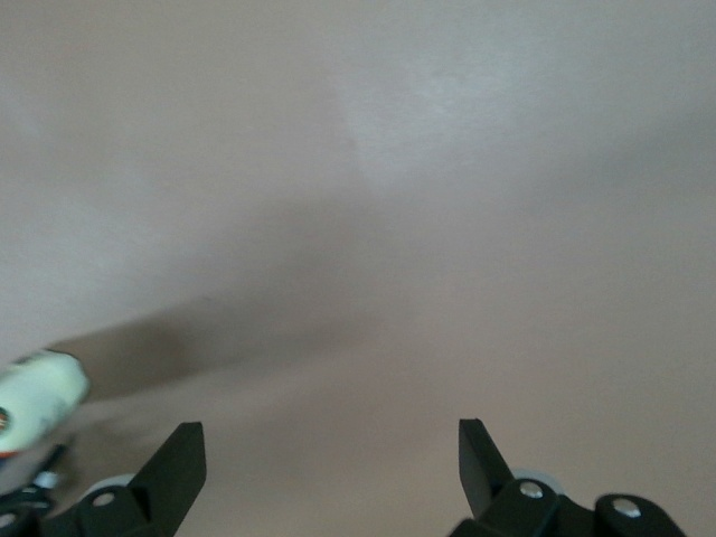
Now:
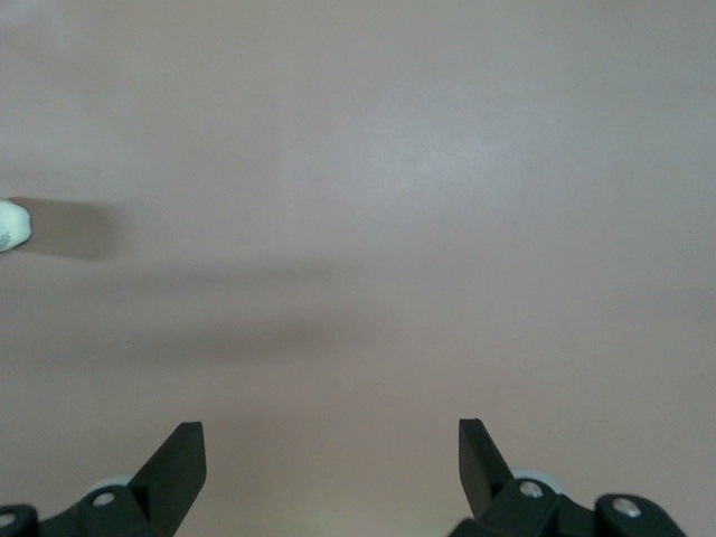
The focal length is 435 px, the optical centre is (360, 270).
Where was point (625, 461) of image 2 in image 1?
out of view
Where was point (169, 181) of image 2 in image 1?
[231, 259]
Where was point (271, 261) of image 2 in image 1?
[397, 316]
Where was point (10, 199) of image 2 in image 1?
[48, 349]
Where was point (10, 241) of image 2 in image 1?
[66, 404]
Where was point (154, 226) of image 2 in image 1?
[233, 321]
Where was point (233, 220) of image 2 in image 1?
[330, 281]
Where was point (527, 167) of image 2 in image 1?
out of view
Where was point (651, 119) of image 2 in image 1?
out of view
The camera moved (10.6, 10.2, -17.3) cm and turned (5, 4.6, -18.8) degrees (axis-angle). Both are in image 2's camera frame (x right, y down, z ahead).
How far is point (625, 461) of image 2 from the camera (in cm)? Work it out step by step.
In image 1: out of view, so can't triangulate
Estimated depth ≈ 66.5 cm
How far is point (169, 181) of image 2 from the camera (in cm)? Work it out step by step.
In image 1: (231, 259)
Lens distortion: small
With the camera's turn undone = (231, 259) rotated by (-5, -4.6, 18.8) degrees = (198, 249)
Shift in y = 249 - 181 = 68 px
Pixels from centre = 249 - 270 = -21 px
Depth = (focal length · move down - pixels from centre · move ahead) / shift = (435 · 10.2 - (-21) · (-17.3)) / 68 = (4437 - 363.3) / 68 = 4073.7 / 68 = 59.9 cm
